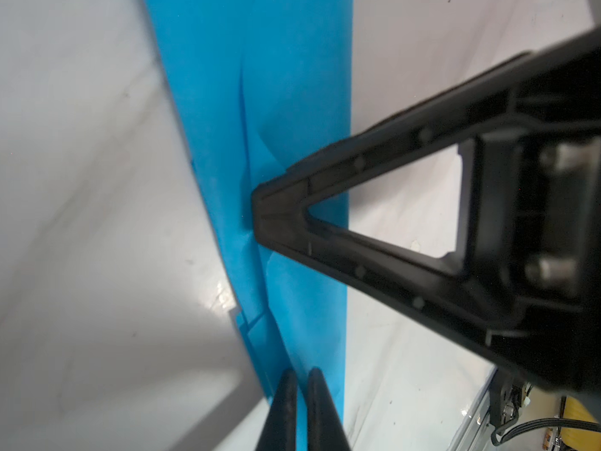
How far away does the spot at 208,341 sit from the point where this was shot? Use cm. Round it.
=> 8
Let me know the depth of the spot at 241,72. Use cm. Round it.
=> 7
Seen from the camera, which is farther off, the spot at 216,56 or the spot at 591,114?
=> spot at 216,56
